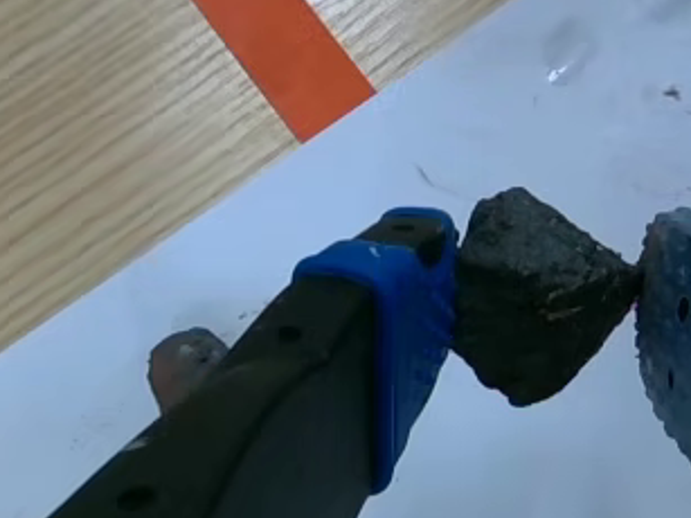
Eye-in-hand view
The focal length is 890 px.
Operator: Can I get the width of the dark stone at pixel (543, 291) (inches)?
Robot: 1.1 inches
